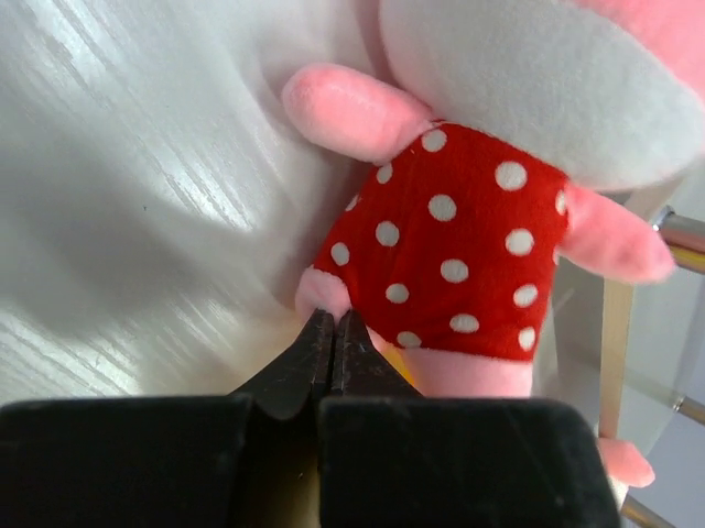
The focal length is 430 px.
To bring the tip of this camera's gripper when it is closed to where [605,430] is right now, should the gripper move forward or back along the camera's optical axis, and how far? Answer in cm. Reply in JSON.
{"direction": "forward", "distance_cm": 21.6}

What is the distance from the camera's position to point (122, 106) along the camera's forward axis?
106 mm

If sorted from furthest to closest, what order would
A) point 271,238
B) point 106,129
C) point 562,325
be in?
point 562,325 > point 271,238 > point 106,129

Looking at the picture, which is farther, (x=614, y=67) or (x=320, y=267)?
(x=320, y=267)

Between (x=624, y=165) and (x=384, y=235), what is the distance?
0.235 feet

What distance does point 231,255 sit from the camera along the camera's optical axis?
142 millimetres

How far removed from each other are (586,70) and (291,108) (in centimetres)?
8.0

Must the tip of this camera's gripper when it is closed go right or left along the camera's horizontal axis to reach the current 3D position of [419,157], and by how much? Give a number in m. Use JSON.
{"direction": "right", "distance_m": 0.025}

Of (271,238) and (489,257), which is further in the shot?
(271,238)

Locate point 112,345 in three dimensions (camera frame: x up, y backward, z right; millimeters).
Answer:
(-23, -129, -73)

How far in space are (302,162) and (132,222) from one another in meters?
0.06

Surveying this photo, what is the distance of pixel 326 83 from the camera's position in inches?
4.71

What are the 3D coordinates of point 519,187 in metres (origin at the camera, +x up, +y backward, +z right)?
(0.024, -0.124, 0.047)

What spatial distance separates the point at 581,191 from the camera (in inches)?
5.30

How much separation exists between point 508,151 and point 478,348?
61 millimetres

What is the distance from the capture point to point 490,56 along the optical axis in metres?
0.12

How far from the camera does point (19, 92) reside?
0.305 feet

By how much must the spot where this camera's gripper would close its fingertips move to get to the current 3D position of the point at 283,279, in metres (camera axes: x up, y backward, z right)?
(0.013, -0.010, -0.021)

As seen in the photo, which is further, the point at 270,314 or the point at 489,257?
the point at 270,314

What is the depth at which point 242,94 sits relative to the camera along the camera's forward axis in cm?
12.3

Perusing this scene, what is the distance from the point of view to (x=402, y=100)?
13.0 cm

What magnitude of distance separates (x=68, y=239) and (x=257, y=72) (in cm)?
6.9

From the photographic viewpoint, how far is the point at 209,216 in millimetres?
132

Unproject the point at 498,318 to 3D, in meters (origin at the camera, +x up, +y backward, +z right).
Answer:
(-0.015, -0.133, 0.044)

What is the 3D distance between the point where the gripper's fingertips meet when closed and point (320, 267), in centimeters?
1.8

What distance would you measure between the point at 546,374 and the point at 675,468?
0.71 meters

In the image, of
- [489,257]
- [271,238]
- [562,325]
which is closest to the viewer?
[489,257]
